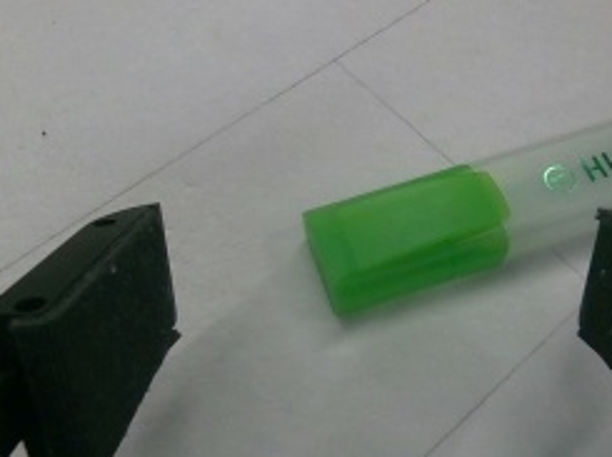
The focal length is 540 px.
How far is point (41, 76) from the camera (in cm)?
15.0
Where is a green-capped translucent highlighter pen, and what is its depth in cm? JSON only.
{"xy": [435, 228], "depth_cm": 11.5}
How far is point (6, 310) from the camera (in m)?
0.067
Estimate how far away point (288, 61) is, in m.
0.153
